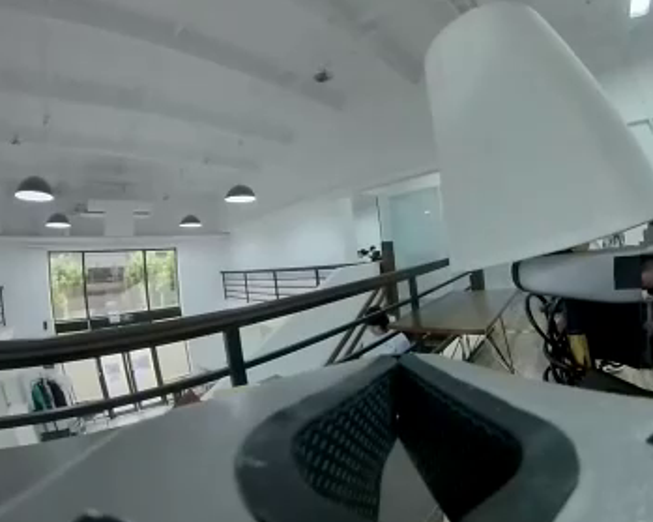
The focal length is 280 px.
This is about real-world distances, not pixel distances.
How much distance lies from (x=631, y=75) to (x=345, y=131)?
14.613 ft

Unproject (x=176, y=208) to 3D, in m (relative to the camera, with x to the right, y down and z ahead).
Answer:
(-4.306, -1.373, 7.818)

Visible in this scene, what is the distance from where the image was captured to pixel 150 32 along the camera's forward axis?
253.4 centimetres

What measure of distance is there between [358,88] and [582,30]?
3.445m

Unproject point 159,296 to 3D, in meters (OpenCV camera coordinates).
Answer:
(-5.034, 1.156, 8.369)

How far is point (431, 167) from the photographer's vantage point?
12.296ft

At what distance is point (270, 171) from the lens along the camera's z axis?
6481 millimetres

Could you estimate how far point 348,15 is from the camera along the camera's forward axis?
248.4 centimetres

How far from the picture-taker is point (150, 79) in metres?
3.416

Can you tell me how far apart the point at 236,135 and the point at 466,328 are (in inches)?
206.44

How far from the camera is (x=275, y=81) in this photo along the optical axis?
3.747m

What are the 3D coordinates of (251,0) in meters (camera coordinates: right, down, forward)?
(-0.951, -2.678, 2.283)

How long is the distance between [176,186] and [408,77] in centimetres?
636.0

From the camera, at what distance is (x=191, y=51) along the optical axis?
9.551 feet

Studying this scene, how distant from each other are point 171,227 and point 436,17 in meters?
8.039

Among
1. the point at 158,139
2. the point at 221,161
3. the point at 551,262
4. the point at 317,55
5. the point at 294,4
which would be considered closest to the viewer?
the point at 551,262

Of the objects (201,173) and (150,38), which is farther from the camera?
(201,173)

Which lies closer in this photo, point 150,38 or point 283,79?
point 150,38

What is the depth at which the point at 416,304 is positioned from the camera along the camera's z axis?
220.2 centimetres

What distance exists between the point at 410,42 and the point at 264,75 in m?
2.124

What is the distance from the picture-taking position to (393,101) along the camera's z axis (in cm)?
399.6

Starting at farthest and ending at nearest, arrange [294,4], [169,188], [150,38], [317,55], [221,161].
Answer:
[169,188] → [221,161] → [317,55] → [150,38] → [294,4]
